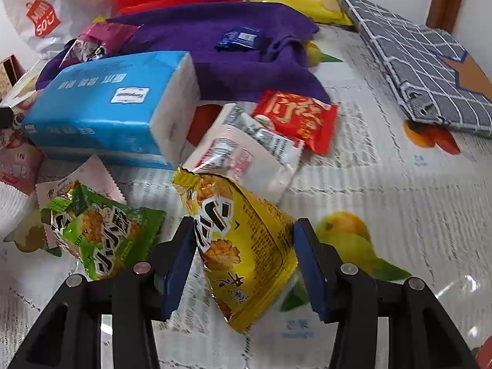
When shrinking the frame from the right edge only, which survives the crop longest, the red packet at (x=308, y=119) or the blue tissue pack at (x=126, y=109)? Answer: The blue tissue pack
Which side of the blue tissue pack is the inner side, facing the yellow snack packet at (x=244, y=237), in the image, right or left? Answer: Right
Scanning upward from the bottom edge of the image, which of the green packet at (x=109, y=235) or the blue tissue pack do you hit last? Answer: The blue tissue pack
